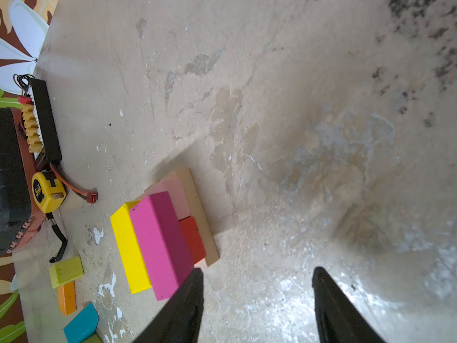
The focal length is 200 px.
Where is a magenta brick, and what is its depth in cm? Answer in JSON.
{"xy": [165, 252], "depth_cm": 12.0}
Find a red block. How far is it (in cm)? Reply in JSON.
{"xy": [188, 225], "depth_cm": 14.3}
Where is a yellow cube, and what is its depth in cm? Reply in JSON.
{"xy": [122, 227], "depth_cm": 14.3}
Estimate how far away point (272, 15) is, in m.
0.12
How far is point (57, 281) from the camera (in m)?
0.27
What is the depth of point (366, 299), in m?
0.11
